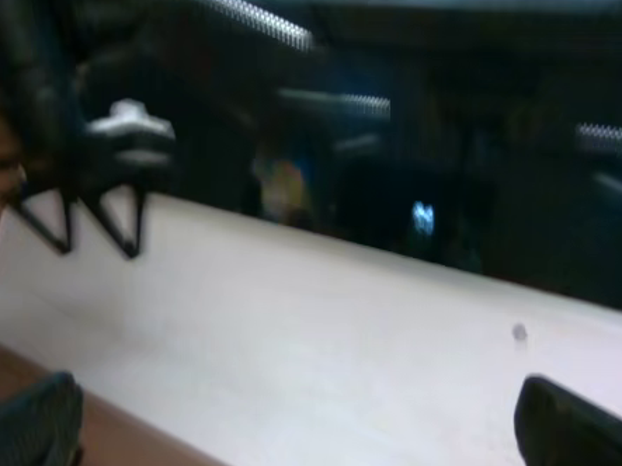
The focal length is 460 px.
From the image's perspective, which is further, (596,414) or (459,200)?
(459,200)

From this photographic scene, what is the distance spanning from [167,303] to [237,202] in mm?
216

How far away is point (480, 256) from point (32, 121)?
1.764ft

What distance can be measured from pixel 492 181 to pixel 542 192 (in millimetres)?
64

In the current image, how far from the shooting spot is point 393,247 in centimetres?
66.2

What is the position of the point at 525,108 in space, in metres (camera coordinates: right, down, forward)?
(0.285, -0.165, 0.609)

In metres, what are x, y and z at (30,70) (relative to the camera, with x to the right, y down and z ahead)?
(-0.201, -0.116, 0.316)

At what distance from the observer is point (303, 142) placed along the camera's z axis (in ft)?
2.366

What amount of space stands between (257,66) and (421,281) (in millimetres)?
410

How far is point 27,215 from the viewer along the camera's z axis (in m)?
0.387

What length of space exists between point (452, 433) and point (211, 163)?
21.53 inches

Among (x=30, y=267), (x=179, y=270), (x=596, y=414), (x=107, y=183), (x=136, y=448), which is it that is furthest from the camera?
(x=30, y=267)

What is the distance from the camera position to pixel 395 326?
2.107 ft

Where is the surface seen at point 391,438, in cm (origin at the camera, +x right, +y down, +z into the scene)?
(10.8, 27.8, 62.0)

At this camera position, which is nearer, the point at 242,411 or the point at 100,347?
the point at 242,411

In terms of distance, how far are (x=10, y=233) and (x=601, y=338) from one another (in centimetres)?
108.7

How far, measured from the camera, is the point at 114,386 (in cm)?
79.4

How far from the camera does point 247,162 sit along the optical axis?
750 millimetres

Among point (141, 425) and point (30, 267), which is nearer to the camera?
point (141, 425)

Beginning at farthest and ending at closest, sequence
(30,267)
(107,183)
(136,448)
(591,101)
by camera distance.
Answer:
(30,267) > (136,448) > (591,101) > (107,183)

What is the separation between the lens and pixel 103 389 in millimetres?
801

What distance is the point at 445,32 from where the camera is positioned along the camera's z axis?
60.7 centimetres

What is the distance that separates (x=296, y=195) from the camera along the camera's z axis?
2.362ft
